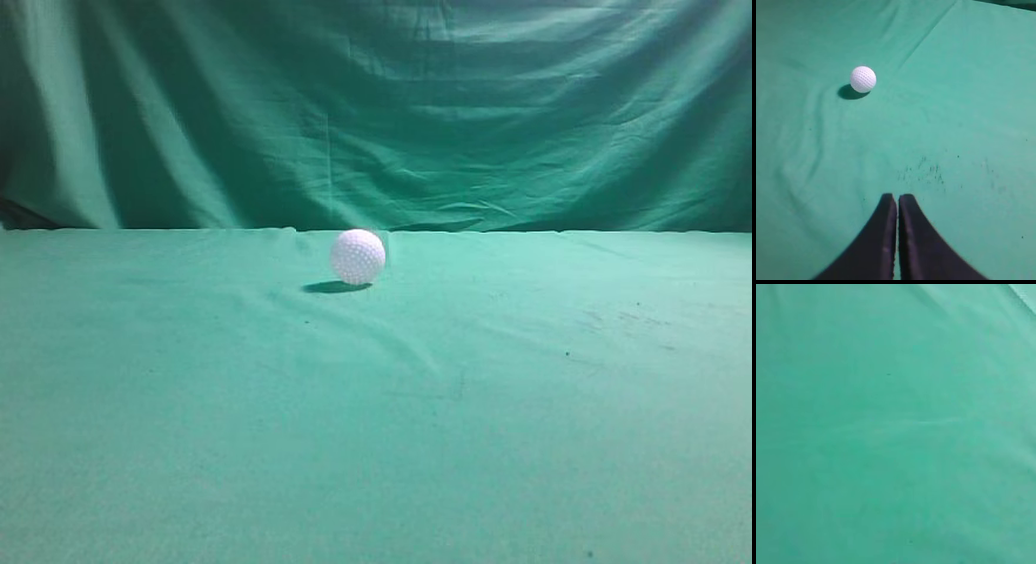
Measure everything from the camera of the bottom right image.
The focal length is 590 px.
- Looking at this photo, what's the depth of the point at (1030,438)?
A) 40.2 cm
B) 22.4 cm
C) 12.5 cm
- A)
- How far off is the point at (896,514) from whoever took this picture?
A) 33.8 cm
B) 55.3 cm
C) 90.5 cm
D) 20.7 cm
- A)
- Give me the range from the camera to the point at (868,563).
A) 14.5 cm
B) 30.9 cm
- B)
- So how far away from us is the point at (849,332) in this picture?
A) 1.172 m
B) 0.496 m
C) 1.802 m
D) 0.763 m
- B)
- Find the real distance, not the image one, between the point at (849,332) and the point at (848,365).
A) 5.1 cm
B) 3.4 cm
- A)
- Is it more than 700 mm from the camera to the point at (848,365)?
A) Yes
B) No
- B)
